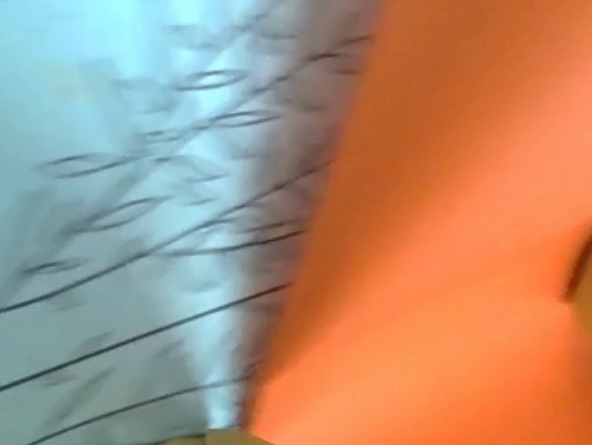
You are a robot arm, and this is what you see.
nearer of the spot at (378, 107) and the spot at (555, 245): The spot at (378, 107).
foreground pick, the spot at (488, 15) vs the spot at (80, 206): The spot at (80, 206).
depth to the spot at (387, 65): 8.6 centimeters.
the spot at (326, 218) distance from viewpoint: 9.1 centimeters.
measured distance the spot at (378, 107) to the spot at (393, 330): 3.7 centimeters.
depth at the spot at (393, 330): 10.9 centimeters.
